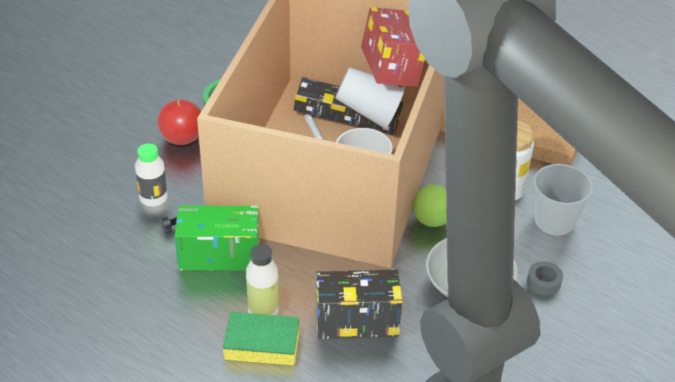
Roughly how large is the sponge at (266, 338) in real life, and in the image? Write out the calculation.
Physical size ≈ 10.0 cm
Edges: (225, 335), (296, 341)
Size in pixels = √((296 - 225)² + (341 - 335)²) = 71 px
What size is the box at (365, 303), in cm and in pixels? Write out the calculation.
Physical size ≈ 11.9 cm
Edges: (316, 305), (401, 302)
Size in pixels = √((401 - 316)² + (305 - 302)²) = 85 px
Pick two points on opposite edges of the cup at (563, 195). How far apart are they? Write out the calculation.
Physical size ≈ 10.9 cm
Edges: (563, 165), (563, 234)
Size in pixels = 234 - 165 = 69 px
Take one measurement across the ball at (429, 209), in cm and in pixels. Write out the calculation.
Physical size ≈ 6.4 cm
Edges: (429, 185), (429, 226)
Size in pixels = 226 - 185 = 41 px
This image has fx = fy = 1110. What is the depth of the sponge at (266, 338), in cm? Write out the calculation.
Distance = focal length × physical size / size in pixels = 1110 × 10.0 / 71 = 156.3 cm
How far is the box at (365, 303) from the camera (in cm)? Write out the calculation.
Distance = focal length × physical size / size in pixels = 1110 × 11.9 / 85 = 155.4 cm
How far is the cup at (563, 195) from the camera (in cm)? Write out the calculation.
Distance = focal length × physical size / size in pixels = 1110 × 10.9 / 69 = 175.3 cm
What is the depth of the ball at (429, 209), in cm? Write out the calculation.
Distance = focal length × physical size / size in pixels = 1110 × 6.4 / 41 = 173.3 cm
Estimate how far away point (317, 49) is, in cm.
194.8
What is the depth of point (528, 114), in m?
1.915
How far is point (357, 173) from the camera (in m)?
1.574
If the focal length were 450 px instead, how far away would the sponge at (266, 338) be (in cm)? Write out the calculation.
Distance = focal length × physical size / size in pixels = 450 × 10.0 / 71 = 63.4 cm
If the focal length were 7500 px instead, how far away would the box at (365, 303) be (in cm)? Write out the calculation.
Distance = focal length × physical size / size in pixels = 7500 × 11.9 / 85 = 1050.0 cm
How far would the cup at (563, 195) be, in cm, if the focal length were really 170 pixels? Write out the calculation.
Distance = focal length × physical size / size in pixels = 170 × 10.9 / 69 = 26.9 cm
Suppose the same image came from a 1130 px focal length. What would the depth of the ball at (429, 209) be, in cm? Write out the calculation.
Distance = focal length × physical size / size in pixels = 1130 × 6.4 / 41 = 176.4 cm
